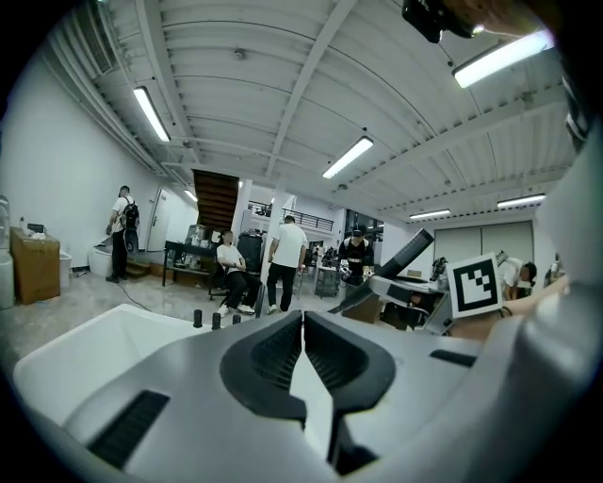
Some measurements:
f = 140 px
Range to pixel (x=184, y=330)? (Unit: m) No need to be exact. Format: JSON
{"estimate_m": 0.52}
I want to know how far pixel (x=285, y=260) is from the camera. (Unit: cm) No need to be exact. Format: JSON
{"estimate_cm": 213}
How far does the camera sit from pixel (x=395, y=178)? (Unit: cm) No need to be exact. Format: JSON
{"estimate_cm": 268}
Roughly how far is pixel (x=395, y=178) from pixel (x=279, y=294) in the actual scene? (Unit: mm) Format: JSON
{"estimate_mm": 3807}
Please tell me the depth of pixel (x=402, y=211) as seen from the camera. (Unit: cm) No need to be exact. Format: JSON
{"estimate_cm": 400}
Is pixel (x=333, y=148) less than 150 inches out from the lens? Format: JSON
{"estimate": true}
